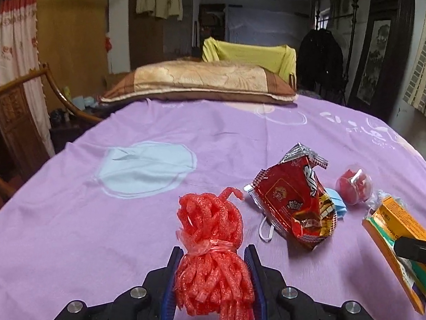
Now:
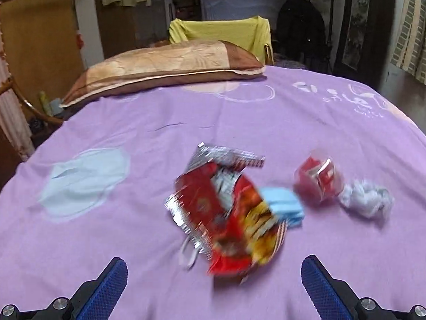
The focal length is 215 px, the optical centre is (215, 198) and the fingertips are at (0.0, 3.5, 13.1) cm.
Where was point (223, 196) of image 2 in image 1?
[310, 181]
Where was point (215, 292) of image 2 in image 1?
[291, 259]
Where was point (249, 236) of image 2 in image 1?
[319, 215]
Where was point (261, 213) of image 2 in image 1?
[325, 201]
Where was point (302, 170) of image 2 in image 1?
[344, 178]
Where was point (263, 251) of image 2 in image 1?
[325, 229]
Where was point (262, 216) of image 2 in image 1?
[325, 203]
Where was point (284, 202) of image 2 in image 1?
[334, 198]
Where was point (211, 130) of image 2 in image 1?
[261, 142]
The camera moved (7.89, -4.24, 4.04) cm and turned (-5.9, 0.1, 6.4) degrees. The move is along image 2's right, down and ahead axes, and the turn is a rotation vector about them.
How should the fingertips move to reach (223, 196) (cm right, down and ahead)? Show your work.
Match in image 1: (310, 181)
Lens distortion: too large to triangulate
Estimated depth ~ 13.8 cm
Right of the camera = (x - centre x) * depth / focal length = (223 - 215) * 13.8 / 215 = 0.5 cm
Down from the camera = (y - centre y) * depth / focal length = (196 - 198) * 13.8 / 215 = -0.1 cm
From the fingertips = (right, down, depth) - fingertips = (0.5, -0.1, 13.8) - (0.0, 3.5, 13.1) = (0.5, -3.6, 0.7) cm
Would closing now pinch that exact spot? no
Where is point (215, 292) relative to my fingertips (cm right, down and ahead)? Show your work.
Match in image 1: (291, 259)
Lens distortion: too large to triangulate
Estimated depth ~ 15.9 cm
Right of the camera ~ 0.1 cm
Down from the camera ~ 7.4 cm
From the fingertips = (right, down, depth) - fingertips = (0.1, 7.4, 15.9) - (0.0, 3.5, 13.1) = (0.1, 3.9, 2.8) cm
Would closing now pinch that exact spot? no
